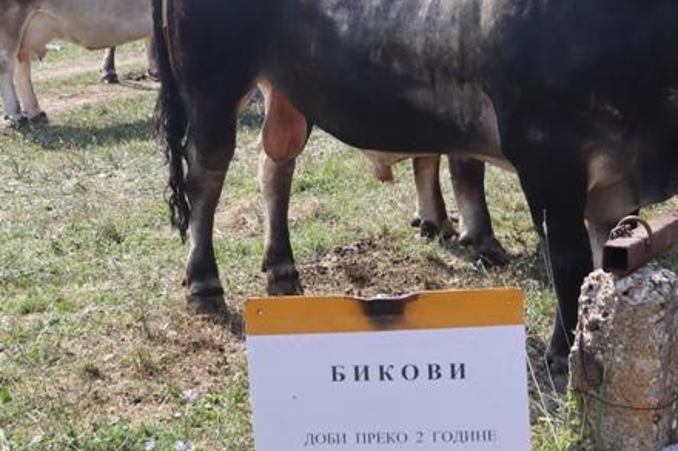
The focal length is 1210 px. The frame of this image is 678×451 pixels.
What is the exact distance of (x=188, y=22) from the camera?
613cm

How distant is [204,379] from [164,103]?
1.70 meters

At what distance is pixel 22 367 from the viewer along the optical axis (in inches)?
228

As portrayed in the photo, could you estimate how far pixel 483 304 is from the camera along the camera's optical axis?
106 inches

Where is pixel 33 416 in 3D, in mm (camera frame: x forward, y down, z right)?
(5171, 771, -1228)

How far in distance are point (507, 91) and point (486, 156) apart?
1.86ft

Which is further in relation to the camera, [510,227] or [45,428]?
[510,227]

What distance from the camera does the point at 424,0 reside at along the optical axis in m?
5.12

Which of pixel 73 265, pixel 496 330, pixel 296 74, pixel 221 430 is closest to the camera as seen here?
pixel 496 330

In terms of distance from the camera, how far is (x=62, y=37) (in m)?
12.5

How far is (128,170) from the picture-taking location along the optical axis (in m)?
9.98

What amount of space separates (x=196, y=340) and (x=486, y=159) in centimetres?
169

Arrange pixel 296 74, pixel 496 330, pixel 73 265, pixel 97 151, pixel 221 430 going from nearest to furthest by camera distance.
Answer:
pixel 496 330 < pixel 221 430 < pixel 296 74 < pixel 73 265 < pixel 97 151

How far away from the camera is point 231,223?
8.18m

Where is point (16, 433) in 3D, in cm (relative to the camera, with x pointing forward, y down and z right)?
(504, 82, -126)

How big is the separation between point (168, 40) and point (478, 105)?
2040mm

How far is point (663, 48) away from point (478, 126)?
91 cm

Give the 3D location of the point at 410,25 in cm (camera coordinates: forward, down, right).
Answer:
(517, -86, 31)

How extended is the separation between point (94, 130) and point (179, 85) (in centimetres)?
565

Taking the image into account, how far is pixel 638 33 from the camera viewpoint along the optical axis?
4529mm

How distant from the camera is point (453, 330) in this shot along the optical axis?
2722 millimetres

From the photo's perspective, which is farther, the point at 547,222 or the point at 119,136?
the point at 119,136

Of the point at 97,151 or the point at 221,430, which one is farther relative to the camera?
the point at 97,151
